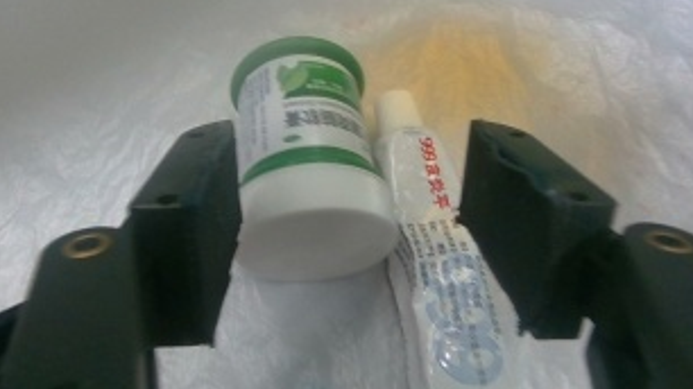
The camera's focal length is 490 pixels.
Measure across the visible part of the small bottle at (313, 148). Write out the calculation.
Actual size ~ 6.3 cm
Opposite edges: (309, 39), (319, 278)
Size in the image = sqrt((319 - 309)**2 + (278 - 39)**2) = 239 px
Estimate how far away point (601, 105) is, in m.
0.174
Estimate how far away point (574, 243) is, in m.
0.064
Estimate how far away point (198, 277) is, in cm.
6.8
